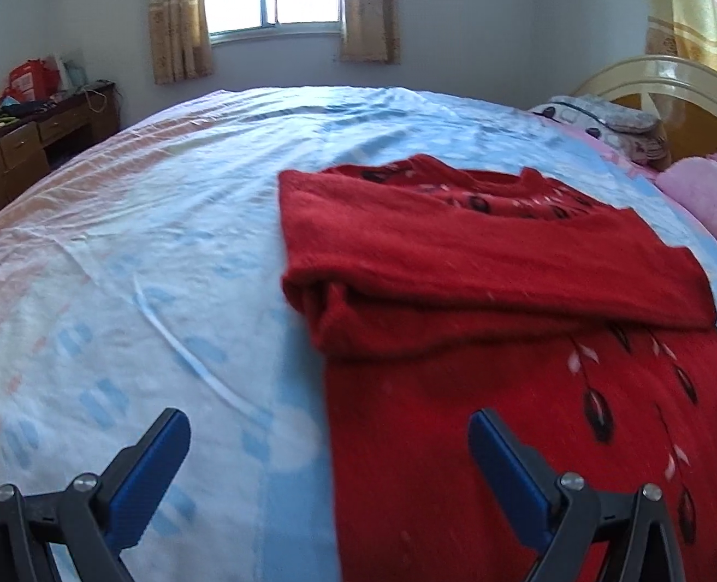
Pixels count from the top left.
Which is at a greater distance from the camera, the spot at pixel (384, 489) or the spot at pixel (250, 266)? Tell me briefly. My answer is the spot at pixel (250, 266).
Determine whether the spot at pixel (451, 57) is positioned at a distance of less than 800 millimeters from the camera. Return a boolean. false
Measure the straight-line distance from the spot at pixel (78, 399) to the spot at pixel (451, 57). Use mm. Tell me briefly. 2211 millimeters
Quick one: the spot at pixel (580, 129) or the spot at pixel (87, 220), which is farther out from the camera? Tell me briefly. The farther one is the spot at pixel (580, 129).
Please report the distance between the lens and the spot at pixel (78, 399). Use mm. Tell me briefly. The spot at pixel (78, 399) sits about 106 millimeters away.
